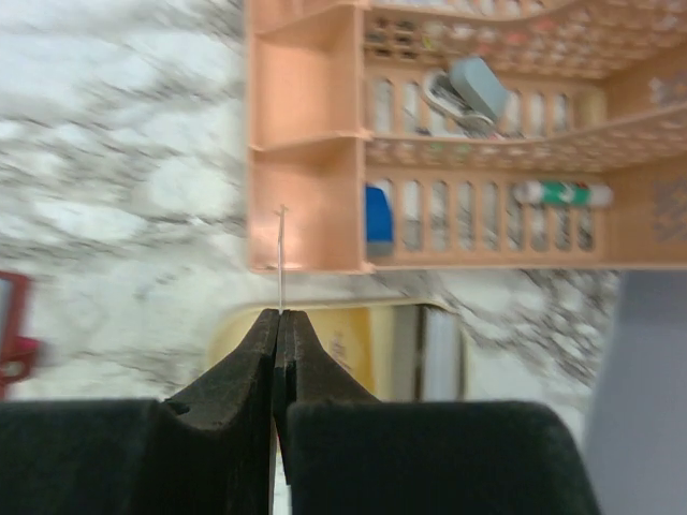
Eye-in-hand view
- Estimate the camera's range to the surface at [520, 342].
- 416 millimetres
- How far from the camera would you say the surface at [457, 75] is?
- 355 millimetres
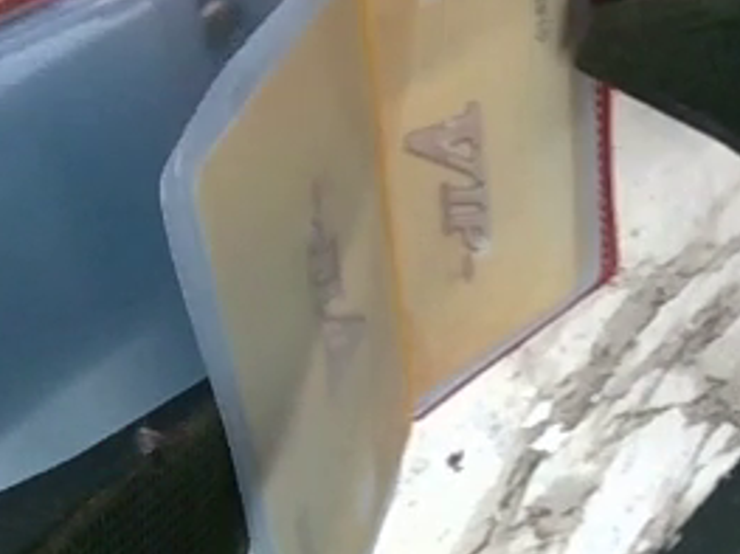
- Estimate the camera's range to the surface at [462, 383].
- 232 millimetres
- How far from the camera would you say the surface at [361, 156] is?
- 177 millimetres
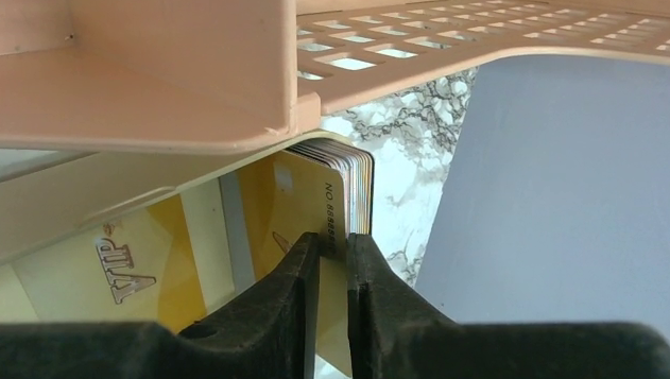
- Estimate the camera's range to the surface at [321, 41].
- 143 millimetres
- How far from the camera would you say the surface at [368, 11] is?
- 207 millimetres
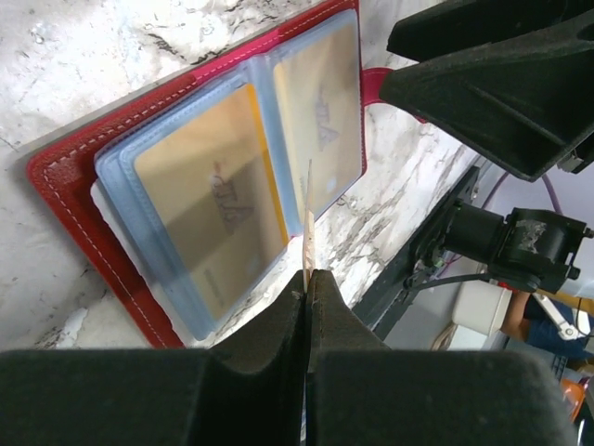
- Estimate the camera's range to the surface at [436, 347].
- 777 millimetres
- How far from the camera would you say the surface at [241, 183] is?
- 160 millimetres
